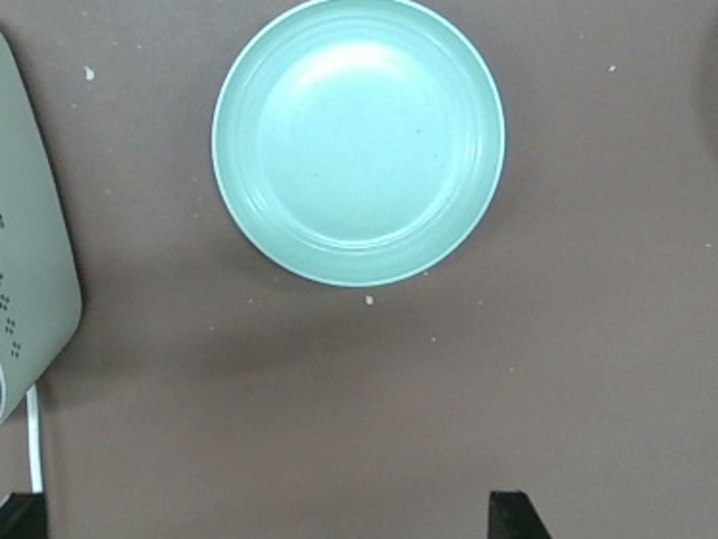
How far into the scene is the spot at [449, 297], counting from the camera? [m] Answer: 0.560 metres
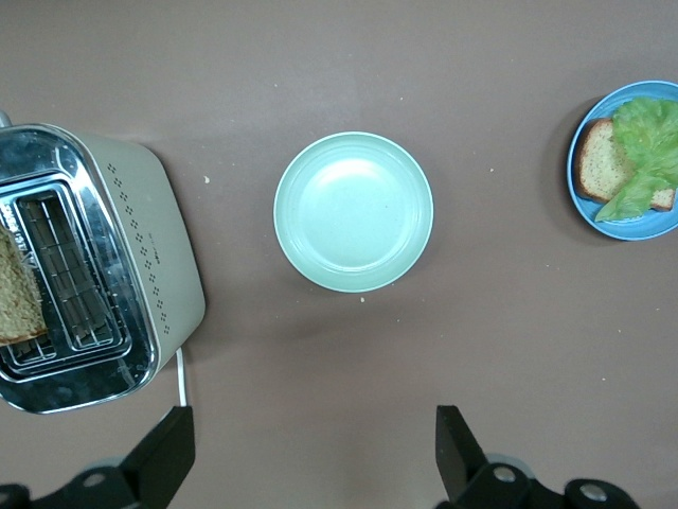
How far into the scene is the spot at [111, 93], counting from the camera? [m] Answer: 0.492 metres
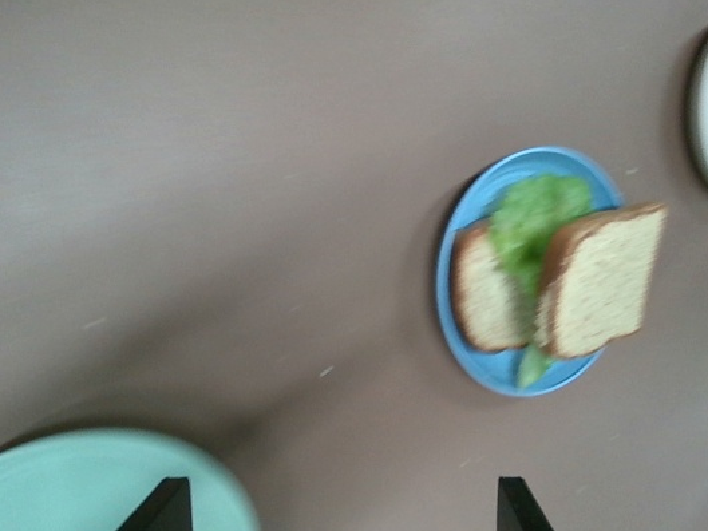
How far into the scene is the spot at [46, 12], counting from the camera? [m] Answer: 0.280 metres
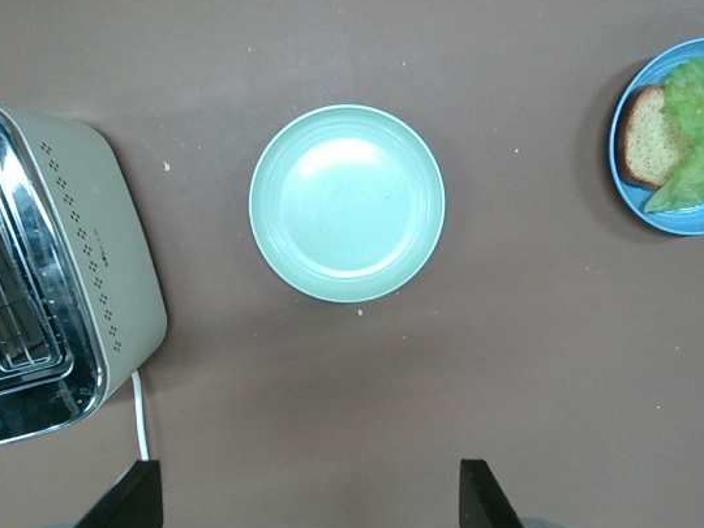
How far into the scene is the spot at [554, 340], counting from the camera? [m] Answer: 0.575 metres
